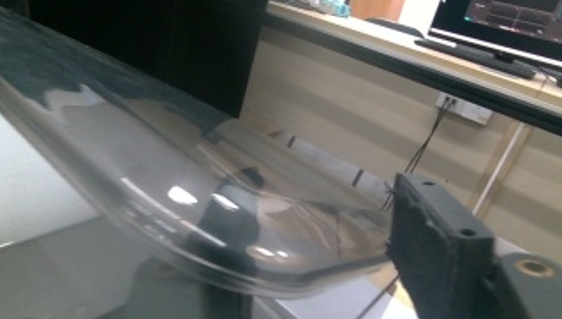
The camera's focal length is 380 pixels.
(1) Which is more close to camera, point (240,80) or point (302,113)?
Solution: point (240,80)
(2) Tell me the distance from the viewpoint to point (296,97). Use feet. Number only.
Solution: 5.4
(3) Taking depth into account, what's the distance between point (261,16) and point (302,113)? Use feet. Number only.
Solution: 1.7
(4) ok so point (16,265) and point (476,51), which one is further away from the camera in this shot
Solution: point (476,51)
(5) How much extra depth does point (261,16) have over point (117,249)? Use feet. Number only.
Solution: 3.1
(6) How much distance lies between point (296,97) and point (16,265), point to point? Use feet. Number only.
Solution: 4.8
